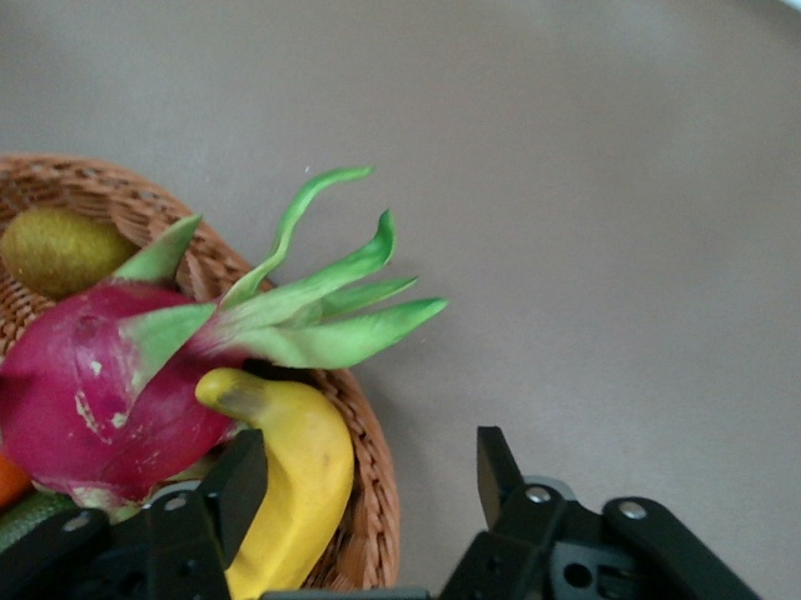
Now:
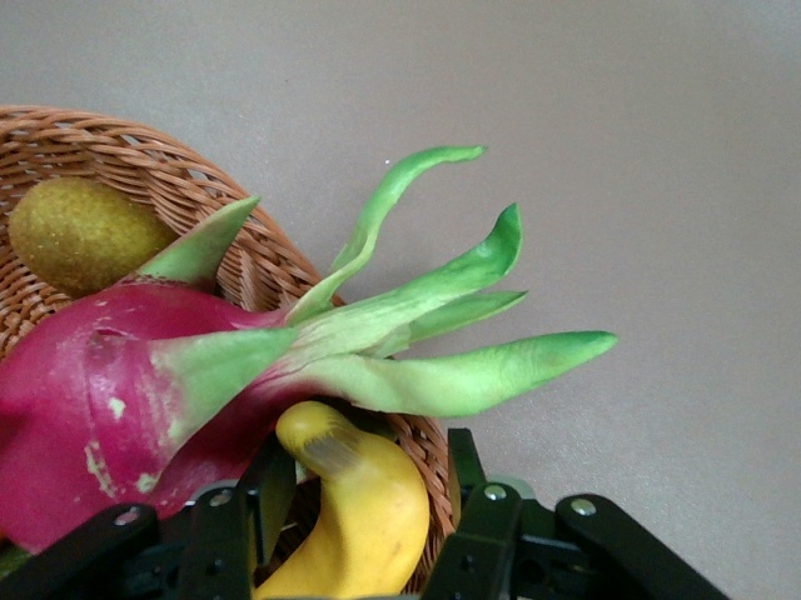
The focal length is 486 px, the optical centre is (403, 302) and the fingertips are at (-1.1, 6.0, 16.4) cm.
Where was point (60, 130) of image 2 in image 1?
[33, 170]
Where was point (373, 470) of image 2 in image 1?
[283, 406]
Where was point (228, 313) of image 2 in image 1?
[180, 300]
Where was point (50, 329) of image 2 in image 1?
[48, 317]
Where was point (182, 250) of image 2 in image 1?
[145, 258]
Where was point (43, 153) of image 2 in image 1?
[21, 189]
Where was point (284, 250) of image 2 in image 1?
[220, 249]
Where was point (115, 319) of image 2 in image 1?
[94, 308]
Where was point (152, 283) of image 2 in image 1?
[123, 283]
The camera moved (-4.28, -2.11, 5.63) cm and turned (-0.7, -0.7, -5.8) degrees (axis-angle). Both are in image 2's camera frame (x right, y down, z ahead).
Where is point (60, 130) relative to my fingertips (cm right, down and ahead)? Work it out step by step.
Match in image 1: (33, 170)
Lens distortion: small
Corrected for the turn = (33, 170) rotated by (0.7, 0.7, 5.8) degrees = (56, 129)
Disparity in x = 56 - 60 = -4 px, too small to triangulate
Depth ≈ 21.7 cm
Right of the camera ≈ -15.5 cm
Down from the camera ≈ -7.8 cm
Offset = (right, down, depth) - fingertips = (-15.5, -7.8, 21.7) - (-1.1, 6.0, 16.4) = (-14.4, -13.8, 5.3) cm
Would closing now pinch that exact spot? no
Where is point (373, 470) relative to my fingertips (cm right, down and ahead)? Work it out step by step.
Match in image 1: (283, 406)
Lens distortion: small
Corrected for the turn = (283, 406) rotated by (0.7, 0.7, 5.8) degrees = (280, 387)
Disparity in x = 280 - 373 = -93 px
Pixels from centre = 280 - 403 = -123 px
Depth = (focal length * move right - pixels from centre * move ahead) / disparity = (486 * (-4.28) - (-123) * 5.63) / (-93) = (-2080.08 - (-692.49)) / (-93) = -1387.59 / (-93) = 14.9 cm
Right of the camera = (x - centre x) * depth / focal length = (373 - 403) * 14.9 / 486 = -0.9 cm
Down from the camera = (y - centre y) * depth / focal length = (470 - 302) * 14.9 / 486 = 5.2 cm
Offset = (right, down, depth) - fingertips = (-0.9, 5.2, 14.9) - (-1.1, 6.0, 16.4) = (0.2, -0.8, -1.5) cm
Would closing now pinch that exact spot? yes
